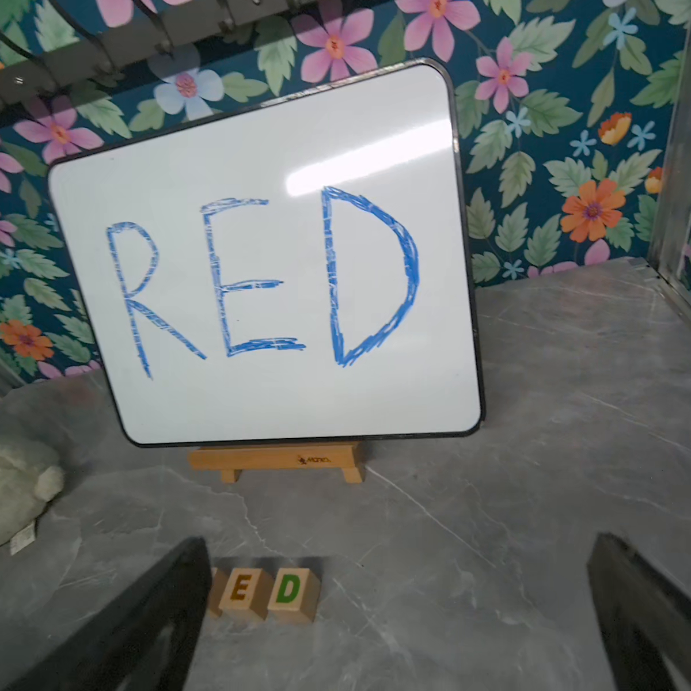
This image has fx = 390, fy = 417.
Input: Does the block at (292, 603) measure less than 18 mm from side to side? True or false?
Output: False.
